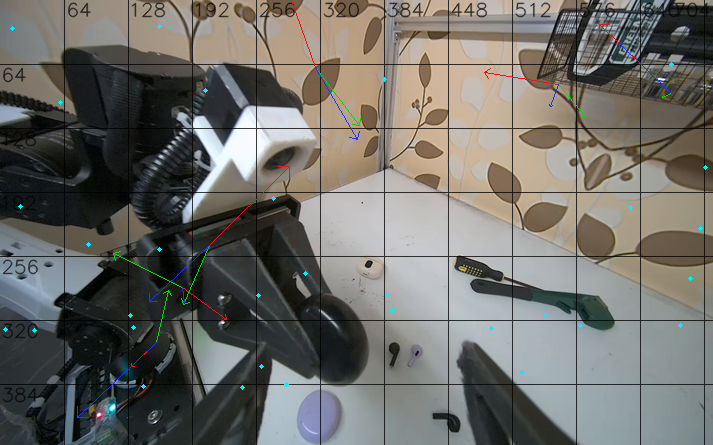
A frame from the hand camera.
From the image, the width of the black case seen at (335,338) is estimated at 28 millimeters.
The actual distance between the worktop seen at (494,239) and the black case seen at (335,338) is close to 588 millimeters.
